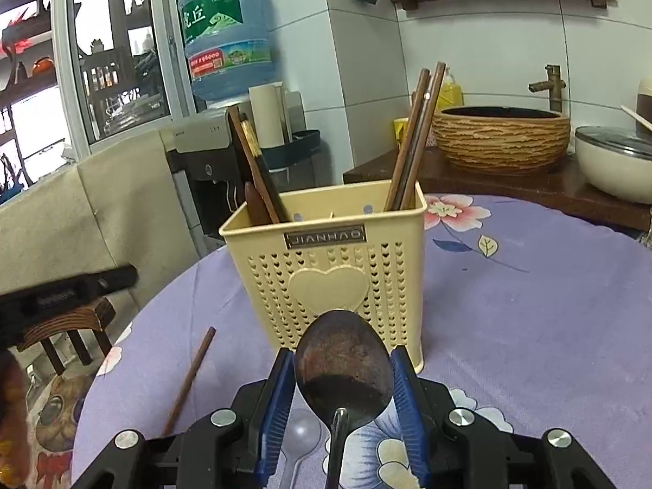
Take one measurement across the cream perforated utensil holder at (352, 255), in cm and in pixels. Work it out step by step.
True size ~ 13.2 cm
Edges: (239, 273), (422, 276)
Size in the image = sqrt((422 - 239)**2 + (276 - 273)**2) = 183 px
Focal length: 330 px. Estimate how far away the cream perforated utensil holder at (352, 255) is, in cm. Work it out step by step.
Distance = focal length * true size / size in the image = 330 * 13.2 / 183 = 23.8 cm
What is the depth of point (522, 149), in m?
0.634
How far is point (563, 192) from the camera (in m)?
0.591
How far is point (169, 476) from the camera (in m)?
0.064
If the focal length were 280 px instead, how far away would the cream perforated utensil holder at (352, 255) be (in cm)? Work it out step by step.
Distance = focal length * true size / size in the image = 280 * 13.2 / 183 = 20.2 cm
